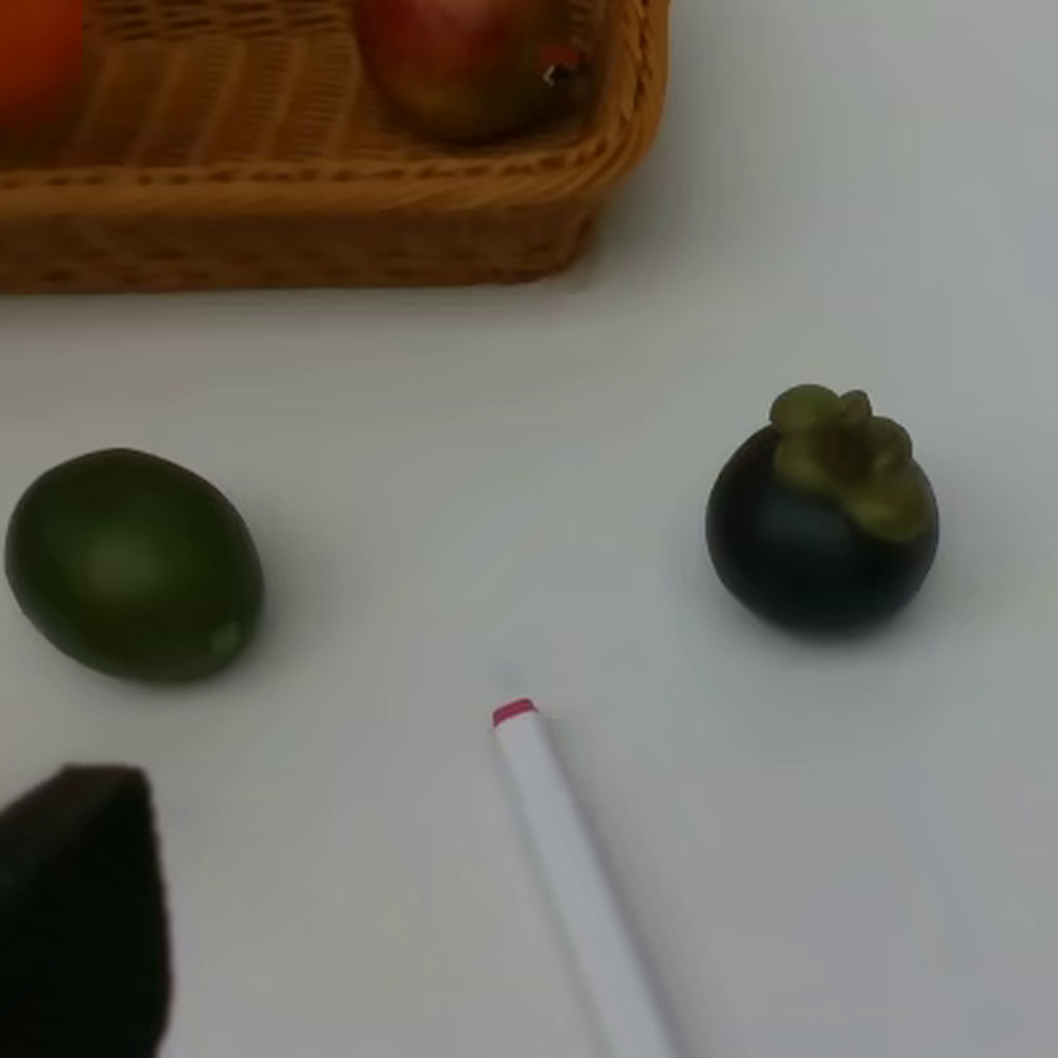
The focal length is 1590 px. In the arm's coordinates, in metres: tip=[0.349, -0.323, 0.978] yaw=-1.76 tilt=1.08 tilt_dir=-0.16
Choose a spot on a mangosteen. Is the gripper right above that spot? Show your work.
Mangosteen: at (820, 507)
Where the gripper would land: below the picture
Gap right in the picture ≈ 0.012 m
Gap up in the picture ≈ 0.189 m
Picture right, in the arm's axes = (cos(yaw), sin(yaw)) = (cos(-1.76), sin(-1.76)) = (-0.188, -0.982)
Picture up, in the arm's axes = (-sin(yaw), cos(yaw)) = (0.982, -0.188)
Move = gap right × picture right + gap up × picture up = 0.012 × (-0.188, -0.982) + 0.189 × (0.982, -0.188) = (0.183, -0.047) m
Goal = tip + move = (0.349, -0.323) + (0.183, -0.047) = (0.532, -0.370) m
Distance to move = √(0.183² + (-0.047)²) = 0.189 m
Lined up (within 0.02 m)? 0.189 ≥ 0.02, so no
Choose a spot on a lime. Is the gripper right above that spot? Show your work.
Lime: at (131, 560)
Where the gripper would land: below the picture
Gap right in the picture ≈ -0.163 m
Gap up in the picture ≈ 0.181 m
Picture right, in the arm's axes = (cos(yaw), sin(yaw)) = (cos(-1.76), sin(-1.76)) = (-0.188, -0.982)
Picture up, in the arm's axes = (-sin(yaw), cos(yaw)) = (0.982, -0.188)
Move = gap right × picture right + gap up × picture up = -0.163 × (-0.188, -0.982) + 0.181 × (0.982, -0.188) = (0.208, 0.126) m
Goal = tip + move = (0.349, -0.323) + (0.208, 0.126) = (0.557, -0.197) m
Distance to move = √(0.208² + 0.126²) = 0.243 m
Lined up (within 0.02 m)? 0.243 ≥ 0.02, so no
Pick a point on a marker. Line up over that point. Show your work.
Marker: at (621, 993)
Where the gripper would land: below the picture
Gap right in the picture ≈ -0.039 m
Gap up in the picture ≈ 0.079 m
Picture right, in the arm's axes = (cos(yaw), sin(yaw)) = (cos(-1.76), sin(-1.76)) = (-0.188, -0.982)
Picture up, in the arm's axes = (-sin(yaw), cos(yaw)) = (0.982, -0.188)
Move = gap right × picture right + gap up × picture up = -0.039 × (-0.188, -0.982) + 0.079 × (0.982, -0.188) = (0.085, 0.023) m
Goal = tip + move = (0.349, -0.323) + (0.085, 0.023) = (0.434, -0.300) m
Distance to move = √(0.085² + 0.023²) = 0.088 m
Lined up before the move (within 0.02 m)? 0.088 ≥ 0.02, so no
